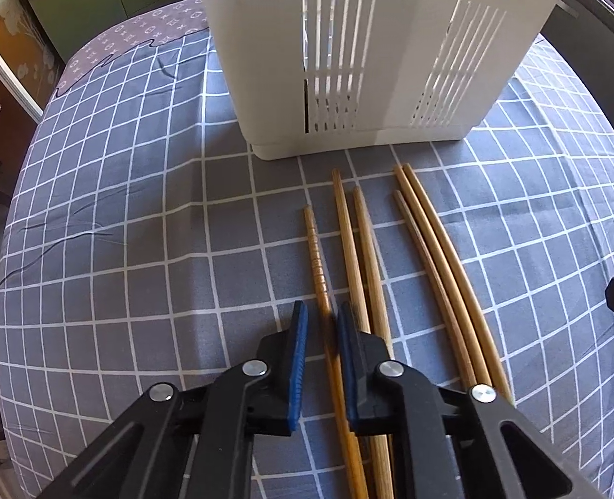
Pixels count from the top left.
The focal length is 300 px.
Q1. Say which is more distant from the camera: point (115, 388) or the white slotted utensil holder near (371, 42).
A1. point (115, 388)

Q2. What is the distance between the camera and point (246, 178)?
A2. I'd say 15.3 cm.

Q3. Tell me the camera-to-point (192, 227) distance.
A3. Roughly 14.5 cm.

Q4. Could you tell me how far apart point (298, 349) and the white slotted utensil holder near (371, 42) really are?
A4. Around 10.8 cm.

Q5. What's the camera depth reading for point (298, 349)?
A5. Roughly 9.1 cm.

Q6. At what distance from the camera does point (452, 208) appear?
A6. Looks like 14.5 cm.

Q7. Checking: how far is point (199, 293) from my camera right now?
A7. 13.5 cm from the camera.

